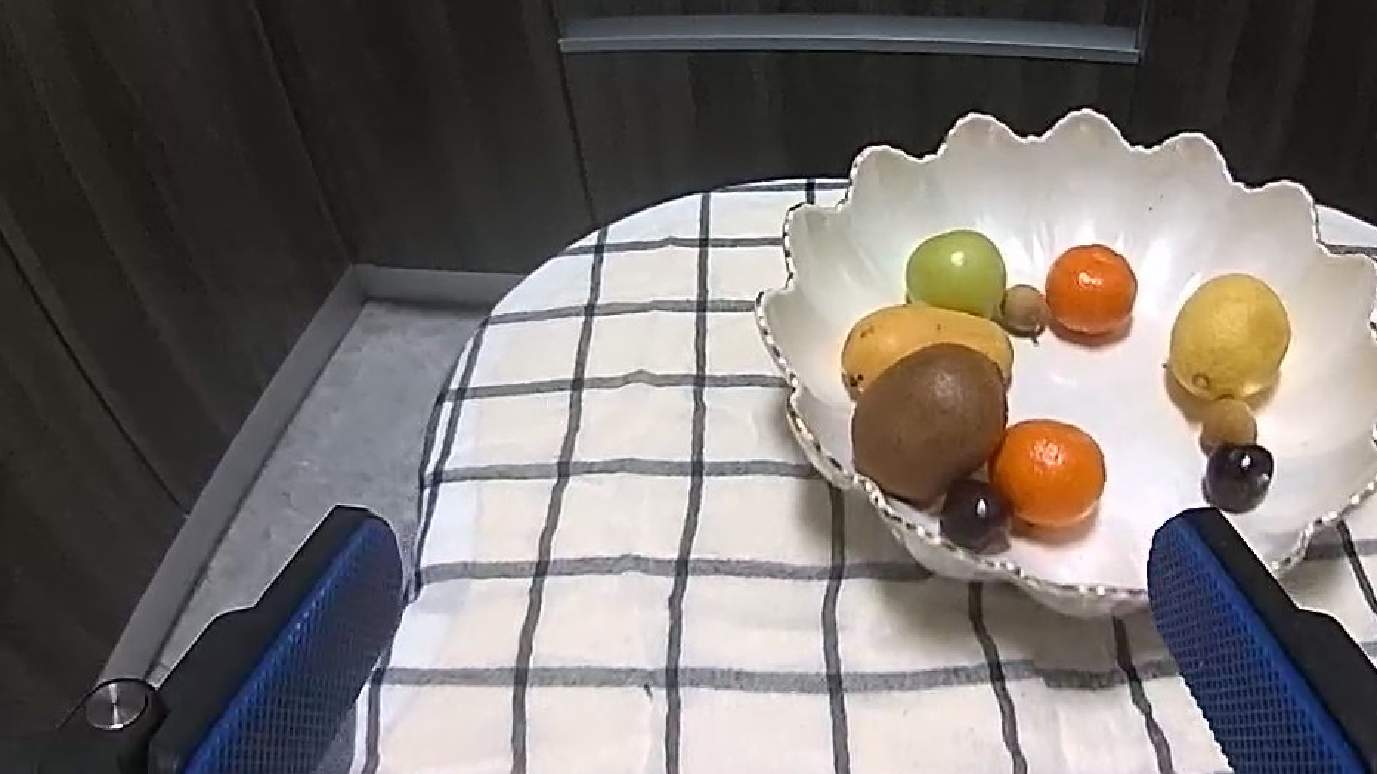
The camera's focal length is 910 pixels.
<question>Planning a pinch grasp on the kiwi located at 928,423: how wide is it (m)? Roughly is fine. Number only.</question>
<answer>0.06</answer>
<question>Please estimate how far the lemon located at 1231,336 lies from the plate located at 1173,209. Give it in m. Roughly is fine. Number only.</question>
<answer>0.12</answer>
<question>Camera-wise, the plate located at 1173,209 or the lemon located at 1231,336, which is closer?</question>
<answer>lemon</answer>
